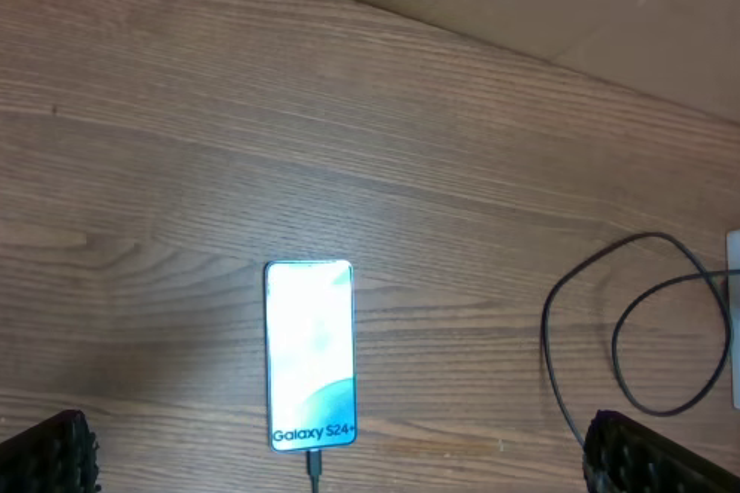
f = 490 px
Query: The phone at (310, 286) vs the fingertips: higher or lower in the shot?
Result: higher
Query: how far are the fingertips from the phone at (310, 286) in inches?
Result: 12.5
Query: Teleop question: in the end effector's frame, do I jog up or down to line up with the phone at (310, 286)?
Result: down
